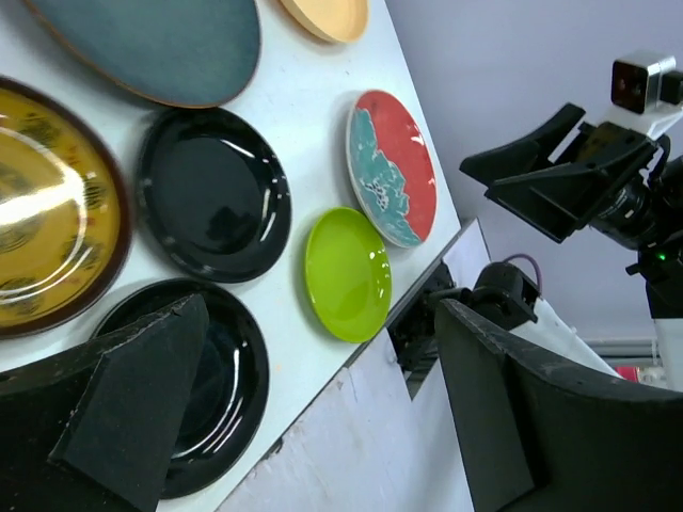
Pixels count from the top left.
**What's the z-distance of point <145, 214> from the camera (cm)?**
~29.4 cm.

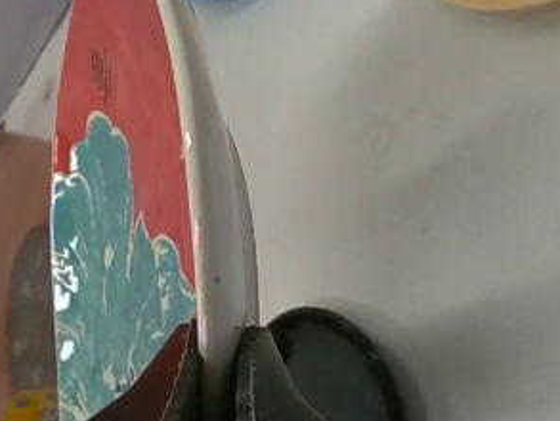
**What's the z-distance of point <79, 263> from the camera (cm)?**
~26.8 cm.

